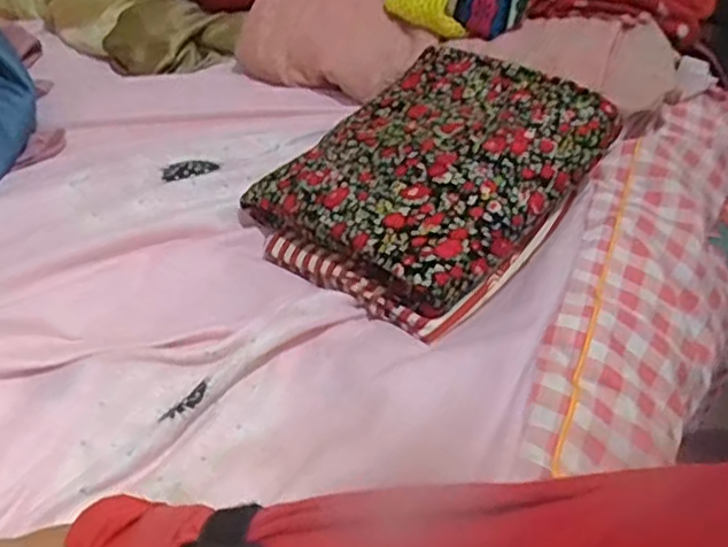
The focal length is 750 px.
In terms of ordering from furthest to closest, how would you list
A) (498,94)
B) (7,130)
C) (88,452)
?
(7,130), (498,94), (88,452)

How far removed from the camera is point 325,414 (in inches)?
17.83

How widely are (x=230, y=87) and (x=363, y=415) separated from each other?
0.49 m

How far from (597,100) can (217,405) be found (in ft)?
1.28

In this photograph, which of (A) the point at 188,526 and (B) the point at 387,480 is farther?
(B) the point at 387,480

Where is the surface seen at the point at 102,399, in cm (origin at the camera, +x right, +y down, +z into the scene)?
(-16.9, 8.1, 48.6)

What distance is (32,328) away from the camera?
523 millimetres

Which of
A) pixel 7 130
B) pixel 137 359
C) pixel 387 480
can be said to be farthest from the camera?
pixel 7 130

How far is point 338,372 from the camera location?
0.47 metres

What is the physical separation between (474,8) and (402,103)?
23.3cm

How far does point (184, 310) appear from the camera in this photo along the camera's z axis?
545 millimetres

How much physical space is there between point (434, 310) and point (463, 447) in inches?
4.24

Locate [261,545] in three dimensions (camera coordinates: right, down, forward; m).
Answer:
(-0.040, 0.106, 0.292)

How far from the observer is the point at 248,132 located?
2.306 ft

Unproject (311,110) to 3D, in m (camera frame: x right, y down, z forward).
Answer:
(-0.052, -0.163, 0.753)

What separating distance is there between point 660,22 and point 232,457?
0.68 meters

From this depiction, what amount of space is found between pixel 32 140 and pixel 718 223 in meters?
0.66

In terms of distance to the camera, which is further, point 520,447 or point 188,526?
point 520,447

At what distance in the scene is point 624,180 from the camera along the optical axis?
2.134 ft

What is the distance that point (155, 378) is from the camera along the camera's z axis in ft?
1.64

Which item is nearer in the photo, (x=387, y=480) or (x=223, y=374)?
(x=387, y=480)

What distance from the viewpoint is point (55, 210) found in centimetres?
62.7

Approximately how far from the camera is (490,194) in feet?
1.76
